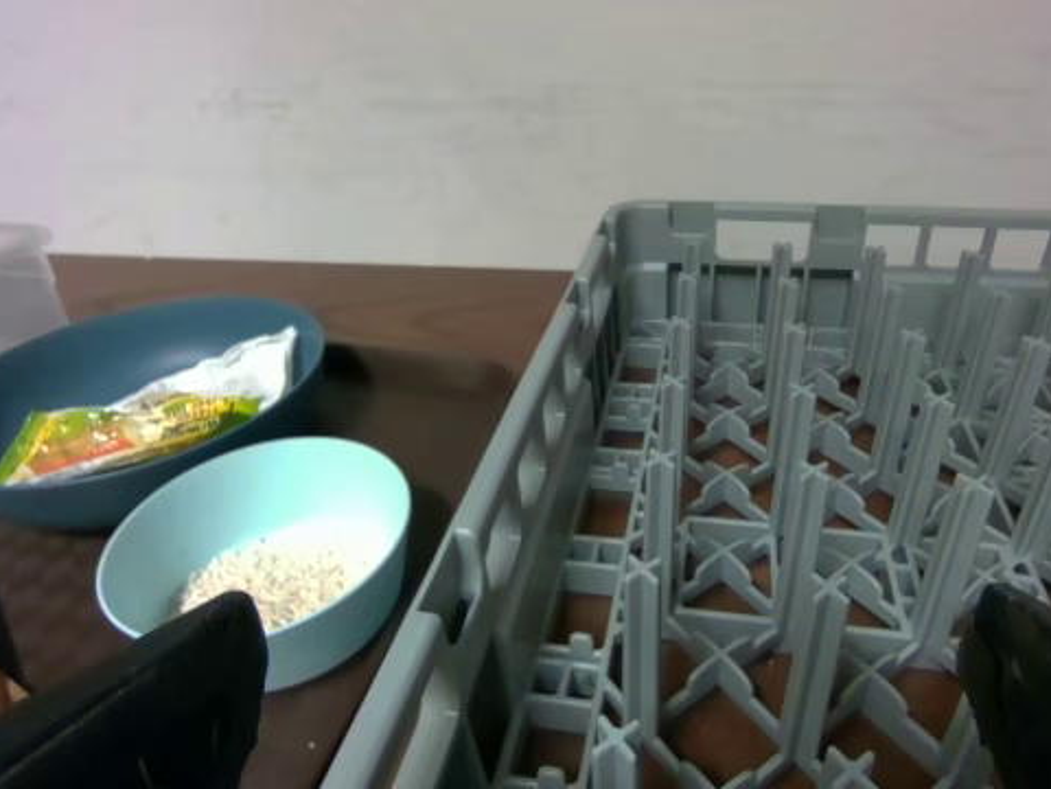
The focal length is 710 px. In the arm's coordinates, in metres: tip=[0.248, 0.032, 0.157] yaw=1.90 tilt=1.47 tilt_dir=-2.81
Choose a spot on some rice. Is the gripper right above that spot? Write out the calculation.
Rice: at (294, 568)
Spot straight below the gripper: below the image
Error right in the image ≈ -0.146 m
Error up in the image ≈ 0.167 m
Image right, in the arm's axes = (cos(yaw), sin(yaw)) = (cos(1.90), sin(1.90)) = (-0.323, 0.946)
Image up, in the arm's axes = (-sin(yaw), cos(yaw)) = (-0.946, -0.323)
Move = error right * image right + error up * image up = -0.146 * (-0.323, 0.946) + 0.167 * (-0.946, -0.323) = (-0.111, -0.192) m
New position = tip + move = (0.248, 0.032) + (-0.111, -0.192) = (0.137, -0.160) m
Distance to move = sqrt((-0.111)^2 + (-0.192)^2) = 0.222 m
Lined up (within 0.02 m)? 0.222 >= 0.02, so no
